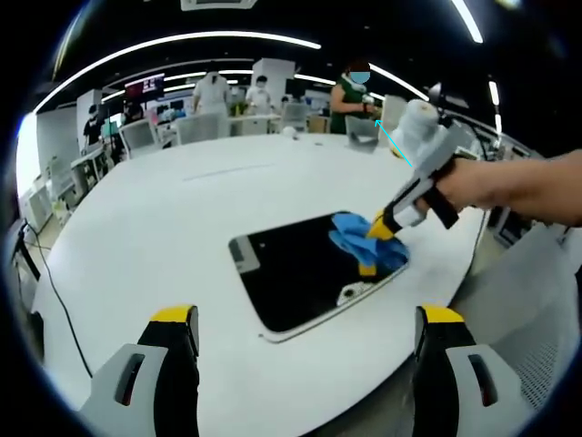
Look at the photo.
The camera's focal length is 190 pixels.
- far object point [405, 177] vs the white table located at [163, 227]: Point [405, 177]
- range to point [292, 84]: 144.4 in
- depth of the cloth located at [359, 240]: 10.8 in
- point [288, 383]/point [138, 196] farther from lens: Point [138, 196]
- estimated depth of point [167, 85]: 135.2 in
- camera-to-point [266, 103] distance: 128.8 in
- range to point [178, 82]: 139.9 in
